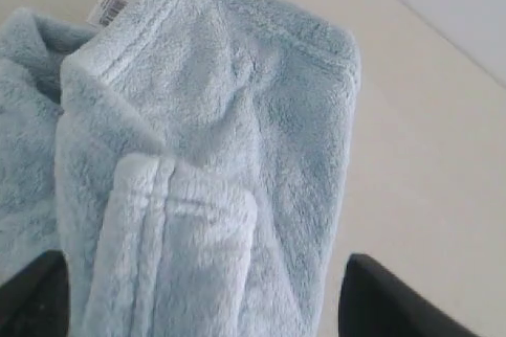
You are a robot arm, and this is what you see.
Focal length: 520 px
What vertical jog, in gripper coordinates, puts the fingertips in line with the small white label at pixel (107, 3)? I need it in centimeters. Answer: 4.6 up
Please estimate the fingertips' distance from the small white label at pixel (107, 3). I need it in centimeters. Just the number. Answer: 24.2
